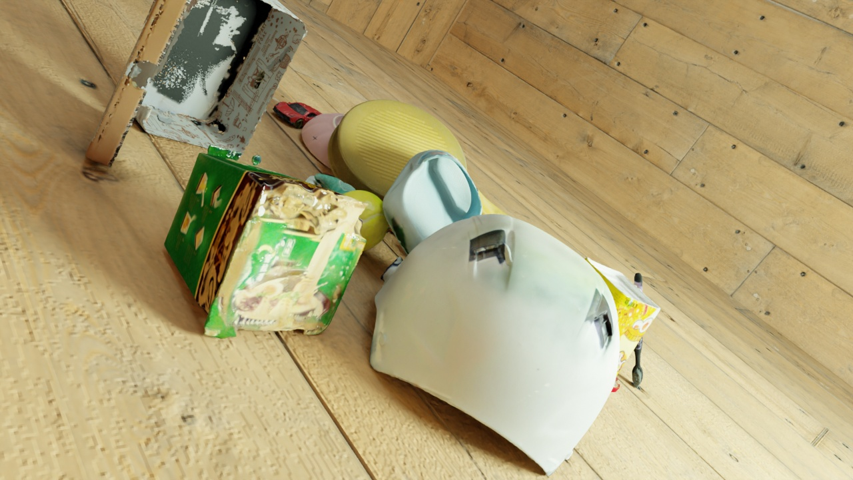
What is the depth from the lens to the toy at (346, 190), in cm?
74.1
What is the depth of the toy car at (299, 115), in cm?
96.9
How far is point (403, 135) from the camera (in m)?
0.846
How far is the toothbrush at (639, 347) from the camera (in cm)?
75.8
